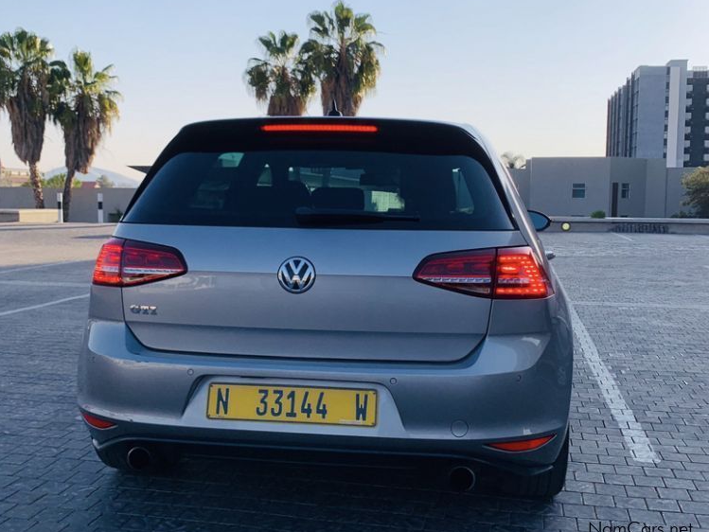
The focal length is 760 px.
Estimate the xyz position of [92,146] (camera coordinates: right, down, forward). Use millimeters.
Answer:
(-13572, -6201, 39192)

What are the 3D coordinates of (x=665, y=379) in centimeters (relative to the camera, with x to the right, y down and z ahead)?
(230, 83, 556)

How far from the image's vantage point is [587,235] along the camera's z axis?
91.3 feet

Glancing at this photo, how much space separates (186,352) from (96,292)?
1.54 feet

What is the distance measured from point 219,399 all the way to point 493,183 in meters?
1.27

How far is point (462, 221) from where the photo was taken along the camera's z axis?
266cm

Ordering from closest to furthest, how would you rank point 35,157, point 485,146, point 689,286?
point 485,146, point 689,286, point 35,157

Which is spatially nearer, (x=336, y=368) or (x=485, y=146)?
(x=336, y=368)

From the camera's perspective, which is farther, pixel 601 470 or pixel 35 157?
pixel 35 157

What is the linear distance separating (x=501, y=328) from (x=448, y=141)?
2.51 ft

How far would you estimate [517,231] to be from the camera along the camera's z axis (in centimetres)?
272

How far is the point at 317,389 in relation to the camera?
2563 mm

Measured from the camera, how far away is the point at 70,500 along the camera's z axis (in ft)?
10.6

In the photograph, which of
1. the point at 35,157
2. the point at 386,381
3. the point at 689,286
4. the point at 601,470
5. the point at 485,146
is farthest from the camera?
the point at 35,157

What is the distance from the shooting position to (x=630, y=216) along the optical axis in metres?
57.5

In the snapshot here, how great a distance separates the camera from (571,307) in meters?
9.39

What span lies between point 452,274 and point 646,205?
197ft

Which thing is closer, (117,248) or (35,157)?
(117,248)

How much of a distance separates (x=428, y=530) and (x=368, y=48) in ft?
111

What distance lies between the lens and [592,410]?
4714mm

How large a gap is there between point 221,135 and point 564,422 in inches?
67.7

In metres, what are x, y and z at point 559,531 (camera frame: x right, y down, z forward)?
(0.80, 1.03, 2.95)

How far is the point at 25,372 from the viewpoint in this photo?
5.57 metres
